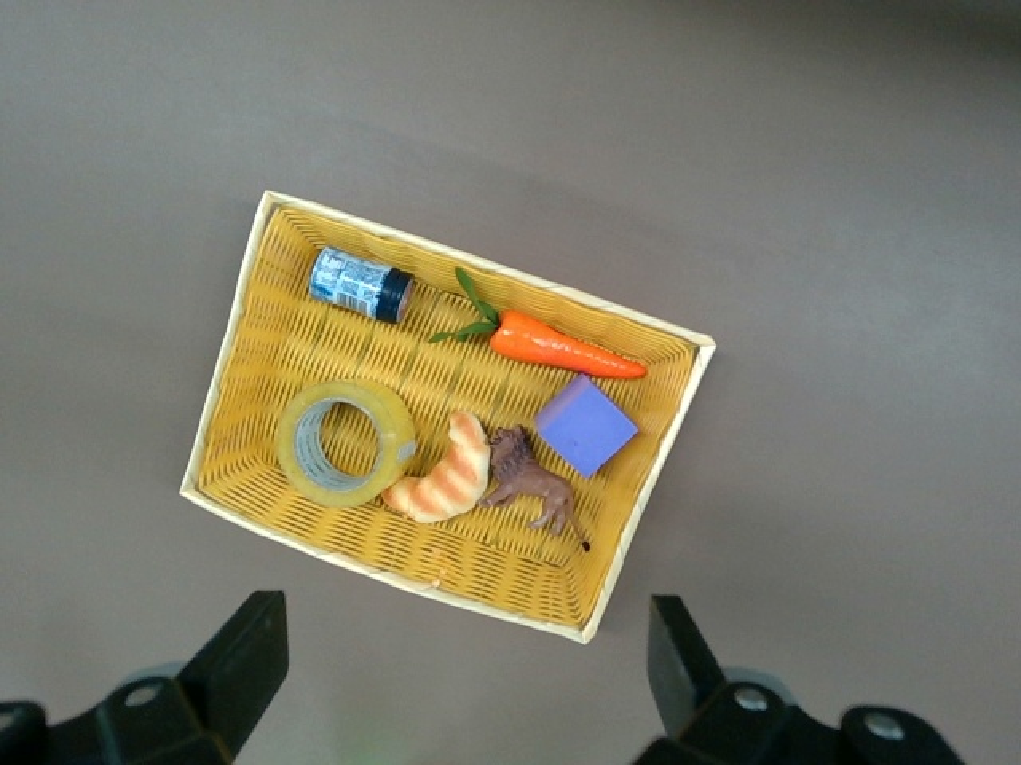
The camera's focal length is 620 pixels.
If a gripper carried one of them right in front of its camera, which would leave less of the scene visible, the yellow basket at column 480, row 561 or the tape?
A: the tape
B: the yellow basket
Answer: B
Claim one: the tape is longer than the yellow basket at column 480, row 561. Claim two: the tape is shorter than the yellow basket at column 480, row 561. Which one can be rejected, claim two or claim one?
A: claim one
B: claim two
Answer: A
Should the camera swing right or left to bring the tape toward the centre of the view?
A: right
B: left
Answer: B
